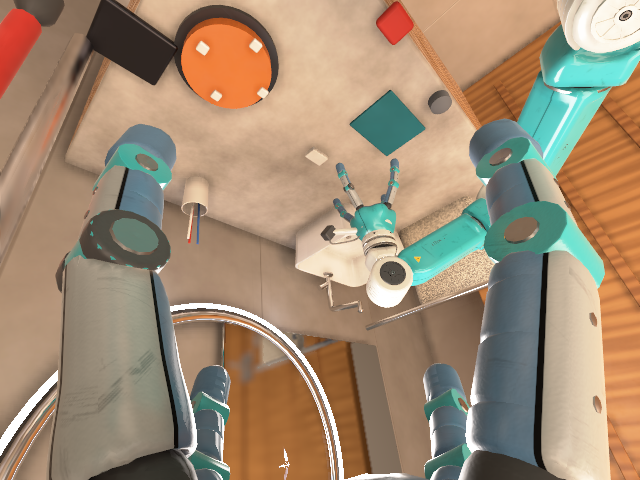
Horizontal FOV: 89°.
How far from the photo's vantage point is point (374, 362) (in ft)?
4.12

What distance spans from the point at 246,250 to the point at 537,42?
5.429 feet

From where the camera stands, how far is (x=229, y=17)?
0.55m

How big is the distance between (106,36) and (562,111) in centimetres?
71.2

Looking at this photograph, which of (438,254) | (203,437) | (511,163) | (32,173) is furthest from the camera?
(438,254)

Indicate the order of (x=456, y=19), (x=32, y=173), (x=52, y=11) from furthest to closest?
(x=456, y=19) → (x=32, y=173) → (x=52, y=11)

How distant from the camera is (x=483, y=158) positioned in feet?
0.28

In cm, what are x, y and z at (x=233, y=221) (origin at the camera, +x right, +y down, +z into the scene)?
(-28.0, -6.0, 105.4)

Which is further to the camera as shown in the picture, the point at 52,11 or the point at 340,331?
the point at 340,331

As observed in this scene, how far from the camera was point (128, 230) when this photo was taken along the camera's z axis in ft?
0.20

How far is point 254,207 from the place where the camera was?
100.6 cm

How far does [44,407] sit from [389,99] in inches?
34.21

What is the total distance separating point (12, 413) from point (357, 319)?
1.05 m

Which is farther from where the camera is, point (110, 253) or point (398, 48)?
point (398, 48)

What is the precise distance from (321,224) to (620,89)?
49.82 inches

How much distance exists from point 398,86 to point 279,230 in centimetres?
60.4

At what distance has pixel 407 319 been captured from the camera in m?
1.67

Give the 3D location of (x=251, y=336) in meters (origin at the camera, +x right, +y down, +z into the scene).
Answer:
(-0.190, 0.267, 0.901)

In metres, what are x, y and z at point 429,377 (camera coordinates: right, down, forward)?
(0.048, 0.060, 0.143)

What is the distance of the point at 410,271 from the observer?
0.52 metres

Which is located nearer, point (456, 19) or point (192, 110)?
point (192, 110)

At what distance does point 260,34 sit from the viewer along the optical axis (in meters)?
0.58

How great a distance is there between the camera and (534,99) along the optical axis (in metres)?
0.46
